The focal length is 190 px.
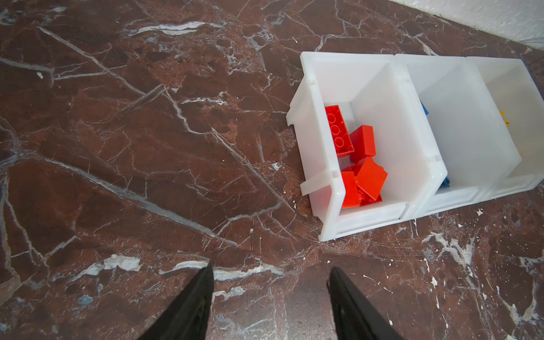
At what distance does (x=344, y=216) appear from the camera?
199 mm

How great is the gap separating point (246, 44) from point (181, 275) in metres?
0.293

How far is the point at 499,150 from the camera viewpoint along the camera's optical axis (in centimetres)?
23.1

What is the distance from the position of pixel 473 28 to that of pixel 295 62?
1.537ft

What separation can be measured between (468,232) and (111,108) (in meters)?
0.505

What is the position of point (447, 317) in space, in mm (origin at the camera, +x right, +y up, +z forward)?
(223, -176, 242)

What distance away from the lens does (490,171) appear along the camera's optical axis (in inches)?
9.45

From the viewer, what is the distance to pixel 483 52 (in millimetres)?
421

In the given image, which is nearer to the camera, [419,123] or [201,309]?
[201,309]

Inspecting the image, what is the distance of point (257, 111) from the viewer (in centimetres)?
26.0

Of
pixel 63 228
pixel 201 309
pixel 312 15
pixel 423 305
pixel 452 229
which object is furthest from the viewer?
pixel 312 15

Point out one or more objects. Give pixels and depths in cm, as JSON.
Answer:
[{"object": "red container", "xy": [312, 88], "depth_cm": 19.0}]

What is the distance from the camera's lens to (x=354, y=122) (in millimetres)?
287

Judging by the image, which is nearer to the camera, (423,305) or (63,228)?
(63,228)

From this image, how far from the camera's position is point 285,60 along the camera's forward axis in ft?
0.963

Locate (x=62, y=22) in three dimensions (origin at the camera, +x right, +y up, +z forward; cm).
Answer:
(-25.6, 16.6, 23.4)

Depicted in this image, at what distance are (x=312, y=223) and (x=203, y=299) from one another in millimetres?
173

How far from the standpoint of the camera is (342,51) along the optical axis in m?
0.325
